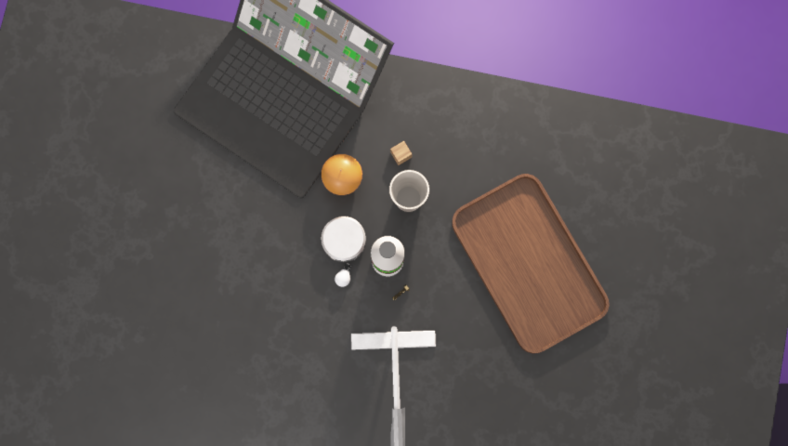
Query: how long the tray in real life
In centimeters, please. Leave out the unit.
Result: 32
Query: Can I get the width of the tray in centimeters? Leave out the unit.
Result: 19
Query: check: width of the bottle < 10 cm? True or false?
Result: True.
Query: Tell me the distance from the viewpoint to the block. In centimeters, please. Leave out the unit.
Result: 220
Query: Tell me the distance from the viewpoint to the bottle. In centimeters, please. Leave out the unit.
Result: 202
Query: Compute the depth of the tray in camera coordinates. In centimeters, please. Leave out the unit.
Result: 219
